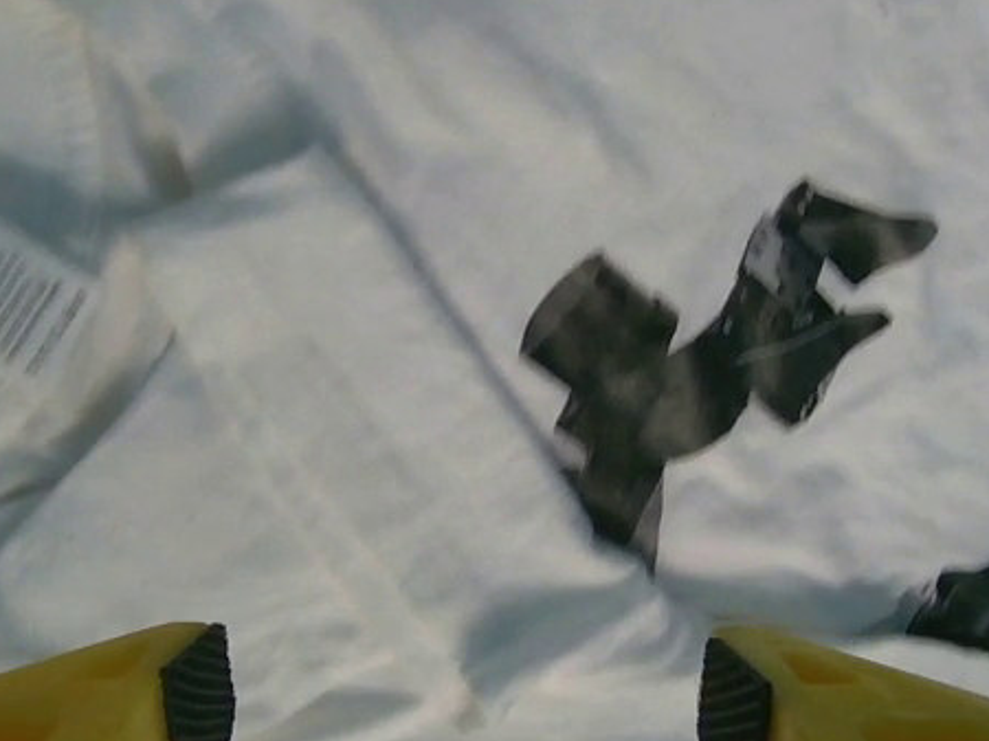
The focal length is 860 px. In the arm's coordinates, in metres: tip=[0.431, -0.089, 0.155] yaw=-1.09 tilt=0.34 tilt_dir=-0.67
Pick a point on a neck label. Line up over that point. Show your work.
Neck label: at (23, 297)
Spot straight below the gripper: (296, 316)
Offset right in the picture ~ -0.063 m
Offset up in the picture ~ 0.010 m
Picture right, in the arm's axes = (cos(yaw), sin(yaw)) = (cos(-1.09), sin(-1.09)) = (0.462, -0.887)
Picture up, in the arm's axes = (-sin(yaw), cos(yaw)) = (0.887, 0.462)
Move = offset right * picture right + offset up * picture up = -0.063 * (0.462, -0.887) + 0.010 * (0.887, 0.462) = (-0.020, 0.061) m
Goal = tip + move = (0.431, -0.089) + (-0.020, 0.061) = (0.411, -0.028) m
Length of the move = sqrt((-0.020)**2 + 0.061**2) = 0.064 m
Lined up already (within 0.02 m)? 0.064 >= 0.02, so no
